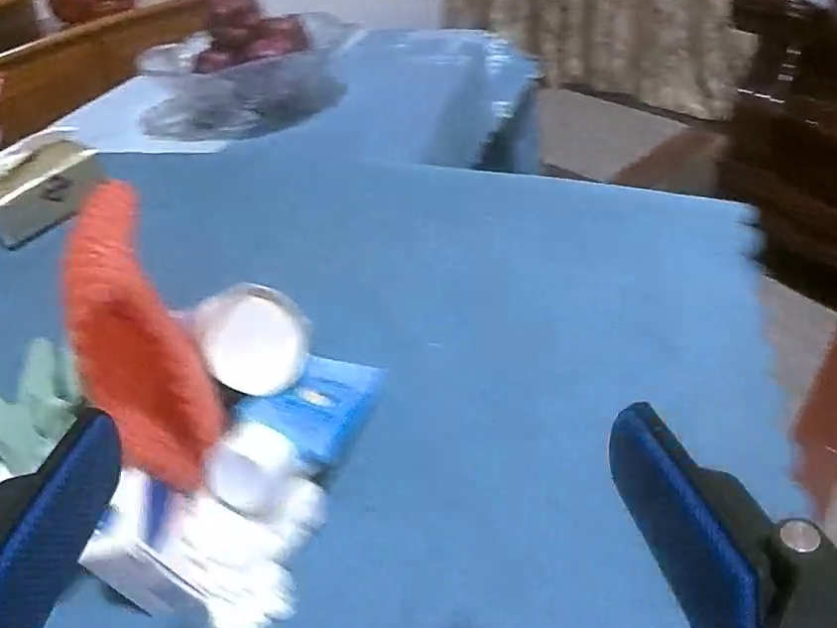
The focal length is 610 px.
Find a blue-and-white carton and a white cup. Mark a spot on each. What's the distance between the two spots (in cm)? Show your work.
Blue-and-white carton: at (316, 414), depth ≈ 27.4 cm
White cup: at (257, 339), depth ≈ 28.0 cm
Gap across the image ≈ 4.4 cm
Depth gap = 28.0 − 27.4 = 0.6 cm
Straight-line distance = √(gap across the image² + depth gap²) = √(4.4² + 0.6²) = 4.4 cm
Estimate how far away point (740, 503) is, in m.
0.069
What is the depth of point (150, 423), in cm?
20.8
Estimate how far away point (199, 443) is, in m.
0.217
